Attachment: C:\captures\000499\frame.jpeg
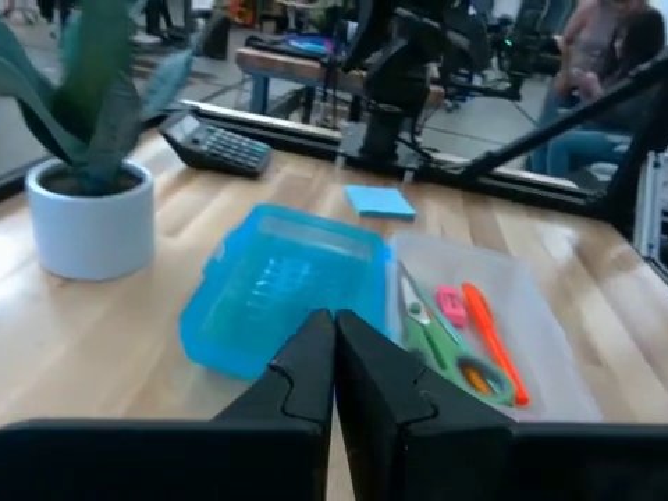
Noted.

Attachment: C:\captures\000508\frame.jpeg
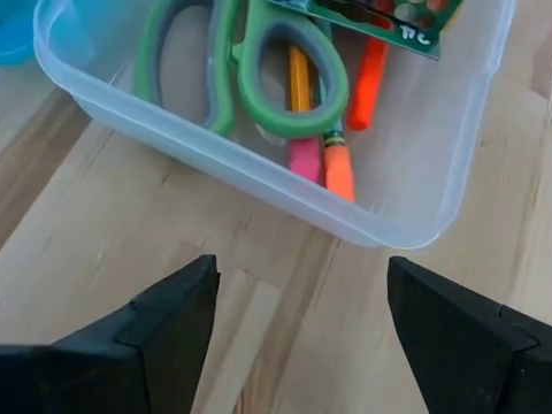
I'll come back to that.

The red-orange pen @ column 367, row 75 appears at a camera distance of fifteen centimetres.
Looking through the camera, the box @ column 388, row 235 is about eleven centimetres away.
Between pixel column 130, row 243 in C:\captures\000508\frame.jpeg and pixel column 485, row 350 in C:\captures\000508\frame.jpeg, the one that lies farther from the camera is pixel column 130, row 243 in C:\captures\000508\frame.jpeg.
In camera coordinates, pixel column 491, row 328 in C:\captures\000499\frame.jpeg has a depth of thirty-nine centimetres.
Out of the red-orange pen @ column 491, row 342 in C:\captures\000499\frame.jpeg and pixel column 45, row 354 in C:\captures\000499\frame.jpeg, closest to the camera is pixel column 45, row 354 in C:\captures\000499\frame.jpeg.
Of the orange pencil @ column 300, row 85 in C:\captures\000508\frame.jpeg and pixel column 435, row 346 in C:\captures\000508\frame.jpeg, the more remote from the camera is the orange pencil @ column 300, row 85 in C:\captures\000508\frame.jpeg.
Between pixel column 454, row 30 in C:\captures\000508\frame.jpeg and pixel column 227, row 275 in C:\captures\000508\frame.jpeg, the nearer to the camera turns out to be pixel column 227, row 275 in C:\captures\000508\frame.jpeg.
